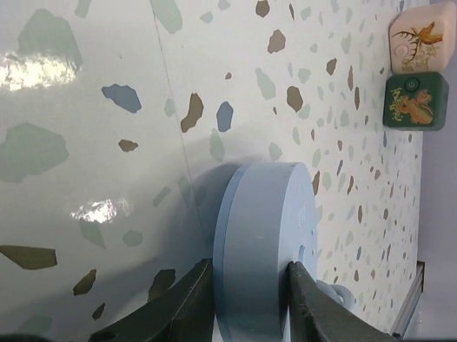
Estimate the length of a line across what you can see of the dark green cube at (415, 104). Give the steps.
Actual size ≈ 5.8 cm
Edges: (414, 129), (417, 74)
Apparent size = sqrt((417 - 414)^2 + (129 - 74)^2) = 55 px
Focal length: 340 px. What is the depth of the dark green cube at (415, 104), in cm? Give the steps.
Depth = focal length * actual size / apparent size = 340 * 5.8 / 55 = 35.9 cm
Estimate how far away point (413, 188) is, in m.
0.566
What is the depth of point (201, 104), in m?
0.160
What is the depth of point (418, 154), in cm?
55.6
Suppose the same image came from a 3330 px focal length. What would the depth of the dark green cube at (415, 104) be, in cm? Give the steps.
Depth = focal length * actual size / apparent size = 3330 * 5.8 / 55 = 351.2 cm
